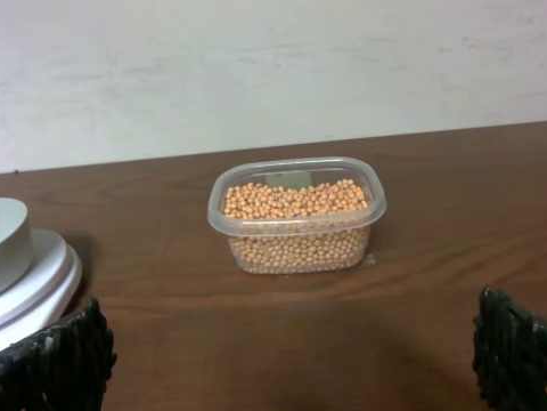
What distance separates pixel 178,276 from the camera? In inches, please.
14.4 inches from the camera.

Tell me how far into the scene pixel 58,262 sits, measured from the camera. In inches, please.
Around 13.6 inches.

Which is further off, pixel 433,93 or pixel 432,305?
pixel 433,93

Estimate how far from the lens pixel 383,142 is. In inches, please.
Close to 23.3 inches.

